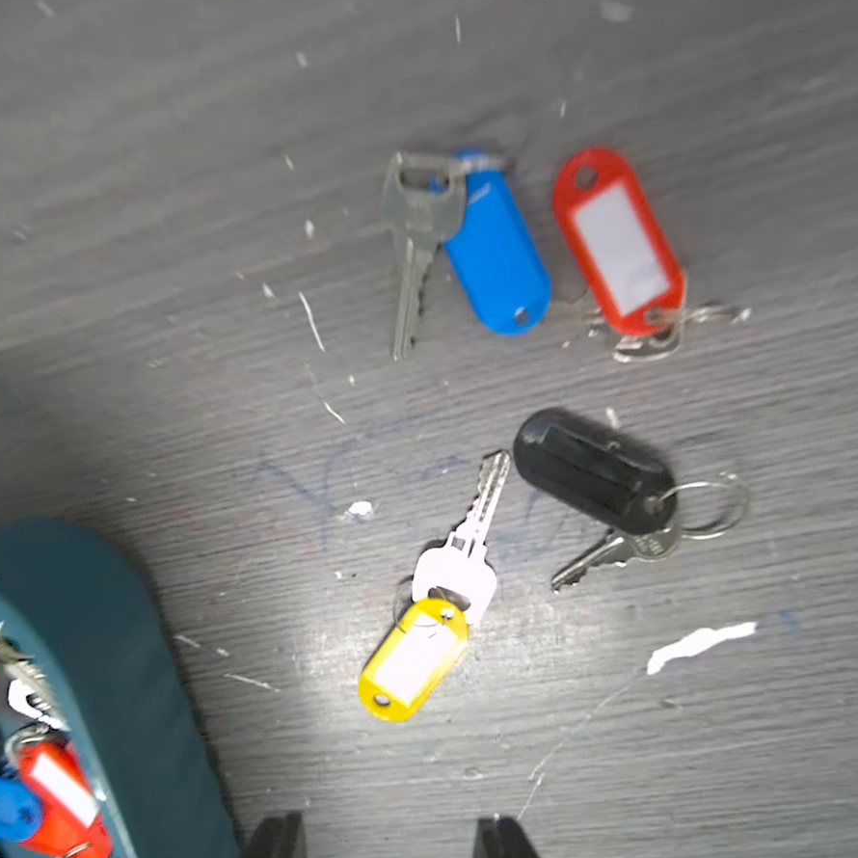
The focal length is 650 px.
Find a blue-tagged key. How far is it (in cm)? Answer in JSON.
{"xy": [496, 258], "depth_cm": 18.1}
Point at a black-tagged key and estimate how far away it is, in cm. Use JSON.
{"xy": [573, 455], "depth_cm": 19.2}
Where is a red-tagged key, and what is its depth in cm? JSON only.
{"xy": [611, 229], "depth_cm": 17.4}
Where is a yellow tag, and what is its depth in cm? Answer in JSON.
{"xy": [425, 644], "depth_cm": 21.4}
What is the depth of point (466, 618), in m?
0.21
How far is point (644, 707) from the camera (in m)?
0.21
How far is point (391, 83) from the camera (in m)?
0.18
